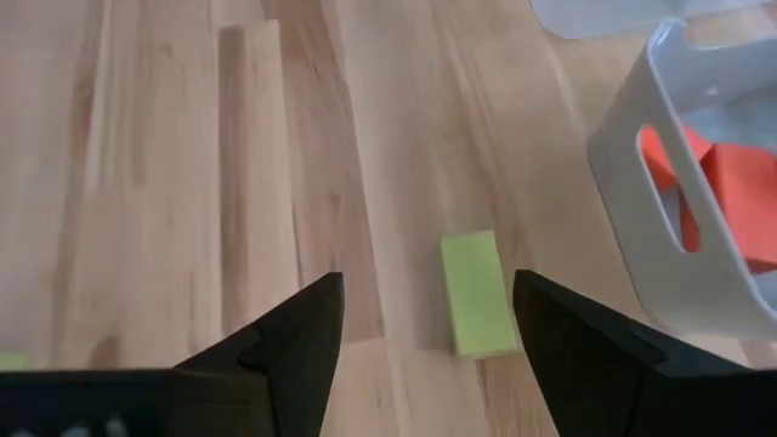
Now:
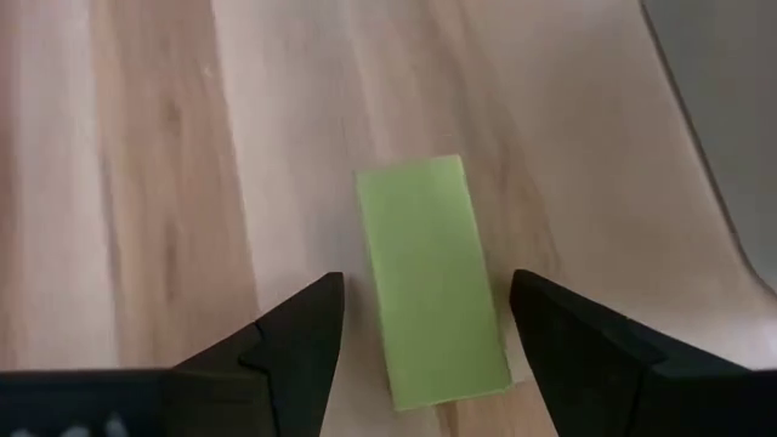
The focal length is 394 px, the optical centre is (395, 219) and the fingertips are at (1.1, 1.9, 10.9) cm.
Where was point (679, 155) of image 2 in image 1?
[608, 244]
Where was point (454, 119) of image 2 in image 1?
[489, 208]
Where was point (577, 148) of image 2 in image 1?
[554, 231]
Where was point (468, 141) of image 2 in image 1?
[496, 220]
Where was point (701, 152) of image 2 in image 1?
[619, 245]
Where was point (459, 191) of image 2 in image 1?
[493, 255]
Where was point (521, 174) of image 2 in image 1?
[525, 242]
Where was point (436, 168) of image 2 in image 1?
[479, 239]
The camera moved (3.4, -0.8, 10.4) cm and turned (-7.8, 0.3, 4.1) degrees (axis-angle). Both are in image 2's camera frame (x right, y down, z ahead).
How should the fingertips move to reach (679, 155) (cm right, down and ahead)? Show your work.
Same point in image 1: (608, 244)
Lens distortion: small
Corrected for the turn = (608, 244) rotated by (7.8, -0.3, -4.1) degrees = (605, 175)
Parallax in x = 605 - 679 = -74 px
Pixels from centre = 605 - 395 = 210 px
Depth = (focal length * move right - pixels from centre * move ahead) / parallax = (394 * 3.4 - 210 * 10.4) / (-74) = (1339.6 - 2184) / (-74) = -844.4 / (-74) = 11.4 cm
Right of the camera = (x - centre x) * depth / focal length = (679 - 395) * 11.4 / 394 = 8.2 cm
Down from the camera = (y - centre y) * depth / focal length = (155 - 219) * 11.4 / 394 = -1.9 cm
From the fingertips = (right, down, depth) - fingertips = (8.2, -1.9, 11.4) - (1.1, 1.9, 10.9) = (7.1, -3.8, 0.5) cm
Would the fingertips close on that exact spot? no
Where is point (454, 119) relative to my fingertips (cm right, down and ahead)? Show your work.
Same point in image 1: (489, 208)
Lens distortion: small
Corrected for the turn = (489, 208) rotated by (7.8, -0.3, -4.1) degrees = (485, 147)
Parallax in x = 485 - 454 = 31 px
Pixels from centre = 485 - 395 = 90 px
Depth = (focal length * move right - pixels from centre * move ahead) / parallax = (394 * 3.4 - 90 * 10.4) / 31 = (1339.6 - 936) / 31 = 403.6 / 31 = 13.0 cm
Right of the camera = (x - centre x) * depth / focal length = (454 - 395) * 13.0 / 394 = 1.9 cm
Down from the camera = (y - centre y) * depth / focal length = (119 - 219) * 13.0 / 394 = -3.3 cm
From the fingertips = (right, down, depth) - fingertips = (1.9, -3.3, 13.0) - (1.1, 1.9, 10.9) = (0.8, -5.2, 2.1) cm
Would the fingertips close on that exact spot? no
